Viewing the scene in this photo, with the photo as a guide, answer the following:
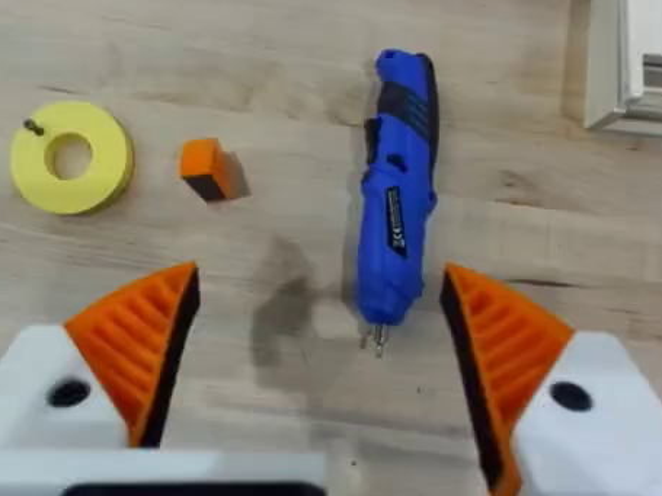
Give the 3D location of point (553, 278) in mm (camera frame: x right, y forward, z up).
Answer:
(173, 423, -24)

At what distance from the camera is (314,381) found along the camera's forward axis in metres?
0.41

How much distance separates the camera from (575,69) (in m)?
0.45

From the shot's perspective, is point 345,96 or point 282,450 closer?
point 282,450

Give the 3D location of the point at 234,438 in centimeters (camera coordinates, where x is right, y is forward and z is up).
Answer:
(-7.2, 39.7, -14.3)

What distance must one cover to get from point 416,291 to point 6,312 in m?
0.31

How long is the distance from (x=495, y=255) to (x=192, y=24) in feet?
1.01

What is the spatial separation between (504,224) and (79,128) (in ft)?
1.11

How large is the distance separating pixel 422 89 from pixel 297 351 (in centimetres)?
21.8

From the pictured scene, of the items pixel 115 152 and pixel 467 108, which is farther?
pixel 467 108

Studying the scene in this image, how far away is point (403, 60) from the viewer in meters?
0.40

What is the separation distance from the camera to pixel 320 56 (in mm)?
434

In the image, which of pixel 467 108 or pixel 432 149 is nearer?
pixel 432 149

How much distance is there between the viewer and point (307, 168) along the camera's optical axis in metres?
0.42

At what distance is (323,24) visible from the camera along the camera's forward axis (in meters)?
0.44

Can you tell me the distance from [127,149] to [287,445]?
0.26 m

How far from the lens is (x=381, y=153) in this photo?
0.39 metres

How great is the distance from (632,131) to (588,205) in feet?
0.23

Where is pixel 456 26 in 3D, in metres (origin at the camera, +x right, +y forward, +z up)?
(0.103, 0.444, 0.183)

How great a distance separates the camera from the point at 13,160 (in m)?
0.40

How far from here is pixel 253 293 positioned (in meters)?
0.41
